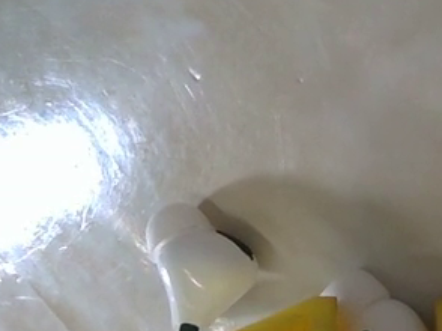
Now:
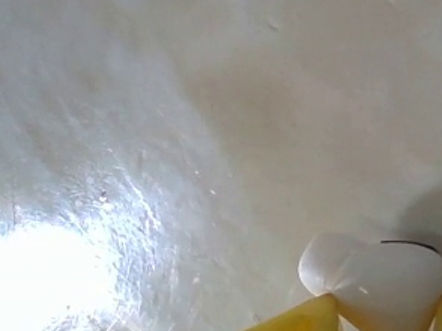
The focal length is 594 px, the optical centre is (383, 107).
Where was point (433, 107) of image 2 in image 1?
[335, 181]
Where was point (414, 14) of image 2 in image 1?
[320, 97]
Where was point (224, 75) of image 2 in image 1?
[151, 110]
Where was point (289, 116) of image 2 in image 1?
[209, 160]
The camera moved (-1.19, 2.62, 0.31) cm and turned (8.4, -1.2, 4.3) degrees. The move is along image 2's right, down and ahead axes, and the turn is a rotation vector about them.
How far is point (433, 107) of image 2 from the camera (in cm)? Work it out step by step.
In image 1: (335, 181)
Lens distortion: small
Corrected for the turn = (335, 181) rotated by (-8.4, 1.2, -4.3) degrees = (355, 275)
Shift in y = 275 − 107 = 168 px
Pixels from centre = 275 − 107 = 168 px
Depth = (focal length × move down − pixels from centre × move ahead) / shift = (594 × 2.62 − 168 × 0.31) / 168 = (1556.28 − 52.08) / 168 = 1504.2 / 168 = 9.0 cm
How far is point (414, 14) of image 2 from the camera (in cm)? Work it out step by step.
In image 1: (320, 97)
Lens distortion: small
Corrected for the turn = (320, 97) rotated by (-8.4, 1.2, -4.3) degrees = (335, 189)
Shift in y = 189 − 14 = 175 px
Pixels from centre = 189 − 107 = 82 px
Depth = (focal length × move down − pixels from centre × move ahead) / shift = (594 × 2.62 − 82 × 0.31) / 175 = (1556.28 − 25.42) / 175 = 1530.86 / 175 = 8.7 cm
